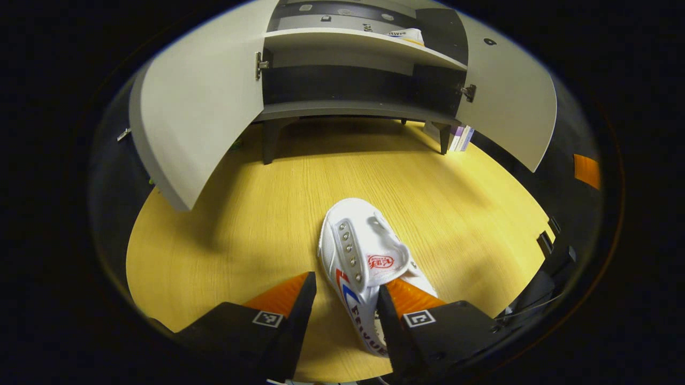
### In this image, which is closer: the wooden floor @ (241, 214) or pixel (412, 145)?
wooden floor @ (241, 214)

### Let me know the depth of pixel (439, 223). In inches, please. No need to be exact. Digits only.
9

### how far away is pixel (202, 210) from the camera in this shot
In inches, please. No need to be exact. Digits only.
9

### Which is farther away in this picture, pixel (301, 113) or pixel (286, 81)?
pixel (286, 81)

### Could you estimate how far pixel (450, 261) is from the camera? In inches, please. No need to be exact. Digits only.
7

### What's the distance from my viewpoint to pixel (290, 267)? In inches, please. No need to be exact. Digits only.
7

